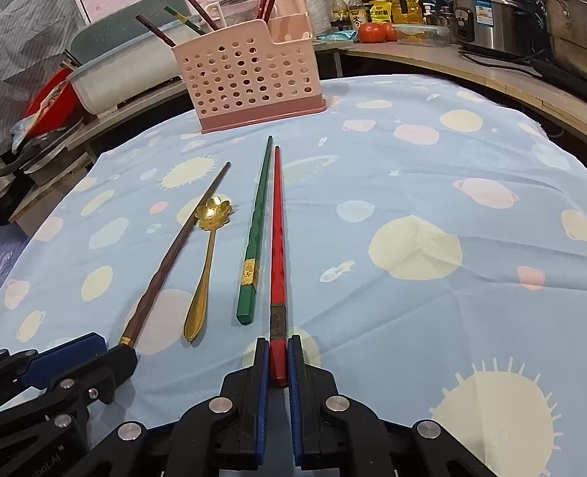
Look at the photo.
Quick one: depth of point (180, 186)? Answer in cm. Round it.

approx. 28 cm

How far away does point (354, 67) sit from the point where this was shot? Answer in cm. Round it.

approx. 77 cm

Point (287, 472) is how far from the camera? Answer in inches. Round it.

approx. 3 in

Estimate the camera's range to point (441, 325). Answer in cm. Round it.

approx. 12 cm

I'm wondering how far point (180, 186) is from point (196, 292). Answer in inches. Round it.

approx. 6 in

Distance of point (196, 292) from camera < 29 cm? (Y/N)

Y

